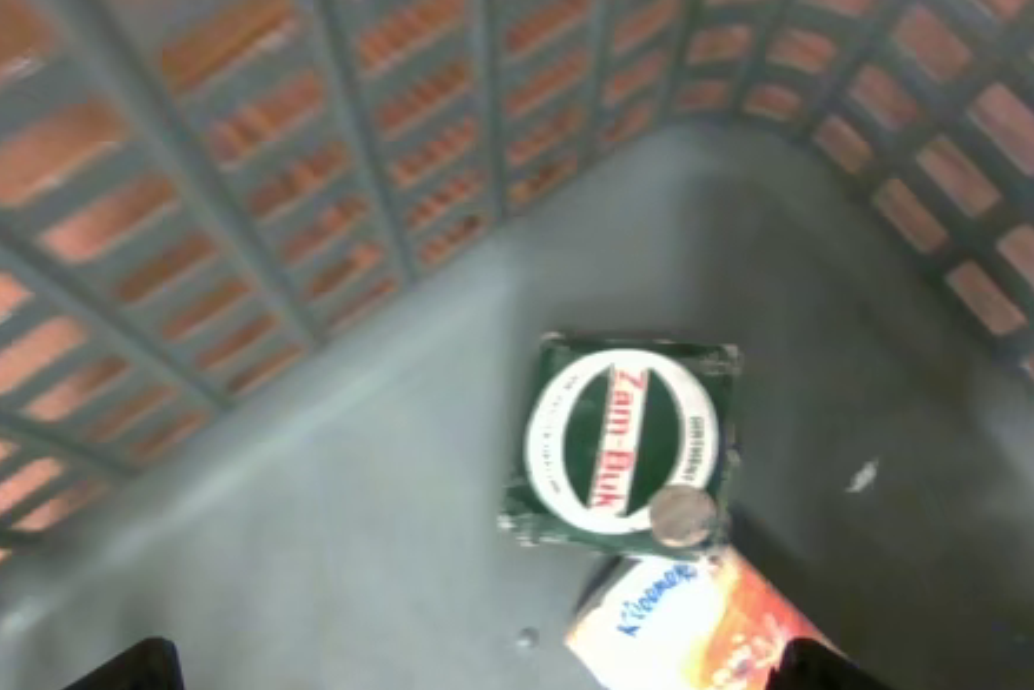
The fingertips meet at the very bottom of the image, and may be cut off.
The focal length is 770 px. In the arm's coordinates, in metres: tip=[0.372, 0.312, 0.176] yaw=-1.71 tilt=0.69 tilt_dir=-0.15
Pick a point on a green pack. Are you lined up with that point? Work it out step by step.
Green pack: at (630, 436)
Going straight down, the gripper lands at: (460, 631)
Error right in the picture ≈ 0.048 m
Error up in the picture ≈ 0.056 m
Picture right, in the arm's axes = (cos(yaw), sin(yaw)) = (cos(-1.71), sin(-1.71)) = (-0.139, -0.990)
Picture up, in the arm's axes = (-sin(yaw), cos(yaw)) = (0.990, -0.139)
Move = error right × picture right + error up × picture up = 0.048 × (-0.139, -0.990) + 0.056 × (0.990, -0.139) = (0.049, -0.055) m
Goal = tip + move = (0.372, 0.312) + (0.049, -0.055) = (0.421, 0.257) m
Distance to move = √(0.049² + (-0.055)²) = 0.074 m
Lined up (within 0.02 m)? 0.074 ≥ 0.02, so no
